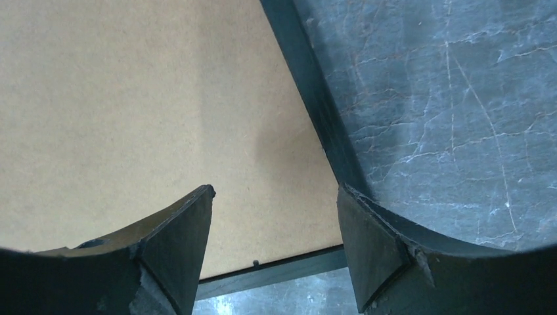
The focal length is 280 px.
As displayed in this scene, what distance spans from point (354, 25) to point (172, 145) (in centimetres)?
14.2

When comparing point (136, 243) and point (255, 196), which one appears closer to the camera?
point (136, 243)

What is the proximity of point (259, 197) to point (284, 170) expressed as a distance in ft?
0.094

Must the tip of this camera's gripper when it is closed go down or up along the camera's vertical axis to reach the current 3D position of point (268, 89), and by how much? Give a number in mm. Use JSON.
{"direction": "up", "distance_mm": 60}

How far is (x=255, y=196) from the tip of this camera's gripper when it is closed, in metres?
0.058

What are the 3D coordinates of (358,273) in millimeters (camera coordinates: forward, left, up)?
(110, -32, -45)

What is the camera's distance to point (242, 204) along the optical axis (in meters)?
0.209

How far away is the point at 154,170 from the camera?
0.213m

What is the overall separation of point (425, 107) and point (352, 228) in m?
0.093

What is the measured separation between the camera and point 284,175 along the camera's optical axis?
0.641 ft

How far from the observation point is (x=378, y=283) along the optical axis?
8.9 centimetres

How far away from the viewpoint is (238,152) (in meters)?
0.196

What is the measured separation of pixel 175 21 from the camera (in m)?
0.172

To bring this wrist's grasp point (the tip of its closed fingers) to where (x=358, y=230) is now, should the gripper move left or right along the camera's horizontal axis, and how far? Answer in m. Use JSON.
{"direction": "right", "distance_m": 0.033}

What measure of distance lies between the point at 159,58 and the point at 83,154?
0.348 ft

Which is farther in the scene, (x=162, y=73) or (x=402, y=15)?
(x=162, y=73)

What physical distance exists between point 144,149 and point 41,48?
0.101 meters

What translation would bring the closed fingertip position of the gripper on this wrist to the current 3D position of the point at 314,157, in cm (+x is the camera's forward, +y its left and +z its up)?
(3.8, -2.7, 1.8)

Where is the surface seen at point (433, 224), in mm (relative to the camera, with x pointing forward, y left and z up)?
(187, -104, -44)

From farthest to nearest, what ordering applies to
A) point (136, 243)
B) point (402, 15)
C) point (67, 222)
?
point (67, 222), point (402, 15), point (136, 243)

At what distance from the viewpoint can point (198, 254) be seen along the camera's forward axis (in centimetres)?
12.0

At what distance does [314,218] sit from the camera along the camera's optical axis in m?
0.203

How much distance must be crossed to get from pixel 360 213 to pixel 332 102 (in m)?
0.086

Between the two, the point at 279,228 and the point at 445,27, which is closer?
the point at 445,27

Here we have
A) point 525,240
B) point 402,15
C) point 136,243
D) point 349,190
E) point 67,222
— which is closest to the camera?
point 136,243

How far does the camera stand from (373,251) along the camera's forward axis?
0.093m

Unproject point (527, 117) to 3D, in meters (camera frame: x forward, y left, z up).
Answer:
(0.156, -0.139, 0.023)
